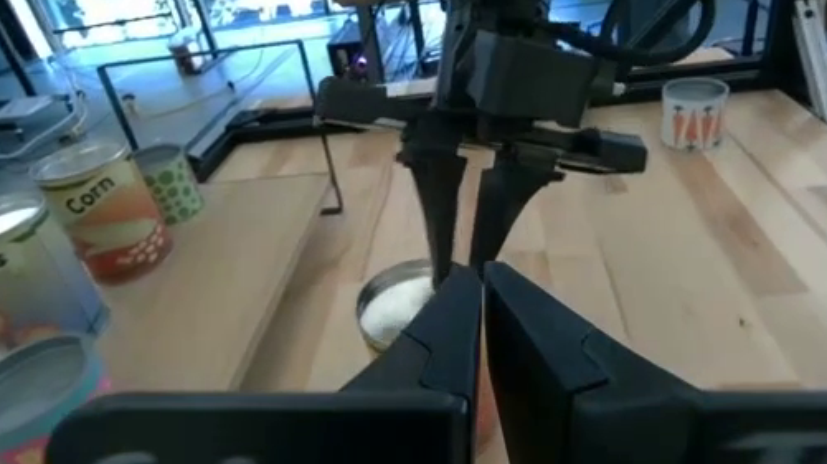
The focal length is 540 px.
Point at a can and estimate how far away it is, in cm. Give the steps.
Position in the image: (86, 177)
Opposite edges: (71, 148), (143, 274)
Span in pixels = sqrt((143 - 71)^2 + (274 - 148)^2) = 145 px
Physical span: about 10.8 cm
Depth = focal length * physical span / span in pixels = 540 * 10.8 / 145 = 40.2 cm
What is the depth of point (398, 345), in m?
0.070
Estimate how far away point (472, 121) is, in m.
0.279
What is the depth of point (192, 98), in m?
3.366
